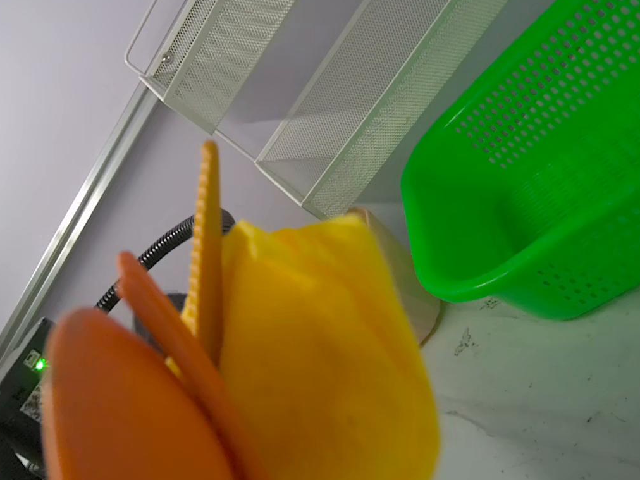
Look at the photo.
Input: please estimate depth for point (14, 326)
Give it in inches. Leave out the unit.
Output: 21.1
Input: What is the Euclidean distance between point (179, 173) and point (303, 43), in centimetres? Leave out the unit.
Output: 21.4
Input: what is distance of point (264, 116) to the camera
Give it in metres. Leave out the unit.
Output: 0.561
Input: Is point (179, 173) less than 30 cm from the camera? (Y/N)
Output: N.
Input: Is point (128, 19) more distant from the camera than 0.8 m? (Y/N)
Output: N.
